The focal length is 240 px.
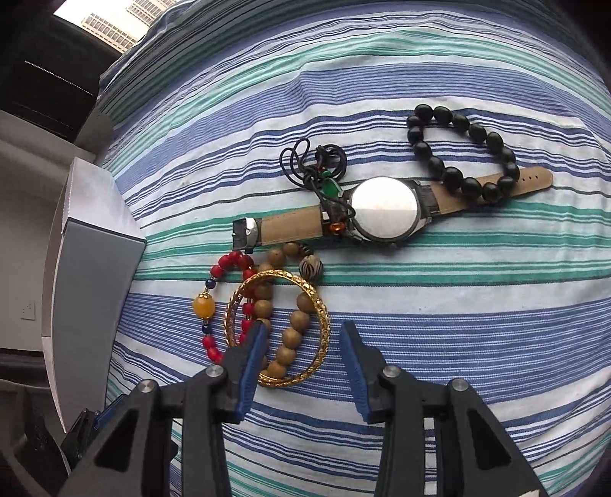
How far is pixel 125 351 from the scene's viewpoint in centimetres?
20.8

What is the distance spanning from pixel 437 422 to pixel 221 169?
218 millimetres

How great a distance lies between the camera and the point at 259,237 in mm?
137

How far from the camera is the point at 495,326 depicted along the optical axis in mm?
90

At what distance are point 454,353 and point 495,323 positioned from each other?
0.028m

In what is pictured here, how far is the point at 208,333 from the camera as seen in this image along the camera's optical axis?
6.07 inches

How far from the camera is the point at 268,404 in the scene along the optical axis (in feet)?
0.432

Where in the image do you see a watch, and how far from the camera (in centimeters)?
[381, 210], 11.5 centimeters

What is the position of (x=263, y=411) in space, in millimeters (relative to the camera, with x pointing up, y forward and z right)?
(-98, 132, -26)

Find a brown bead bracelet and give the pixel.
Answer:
[290, 337]

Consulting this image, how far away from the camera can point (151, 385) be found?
63 millimetres

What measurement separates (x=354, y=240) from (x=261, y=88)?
7.44 inches

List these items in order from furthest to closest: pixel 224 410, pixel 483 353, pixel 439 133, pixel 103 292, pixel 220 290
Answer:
1. pixel 103 292
2. pixel 220 290
3. pixel 439 133
4. pixel 483 353
5. pixel 224 410

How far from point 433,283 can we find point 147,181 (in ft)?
1.046

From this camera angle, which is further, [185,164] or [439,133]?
[185,164]

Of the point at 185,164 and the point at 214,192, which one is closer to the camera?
the point at 214,192

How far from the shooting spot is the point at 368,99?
13.7cm

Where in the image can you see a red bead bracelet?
(248,308)

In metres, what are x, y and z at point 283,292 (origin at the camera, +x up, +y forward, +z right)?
(-0.018, 0.140, -0.012)

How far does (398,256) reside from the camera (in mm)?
118
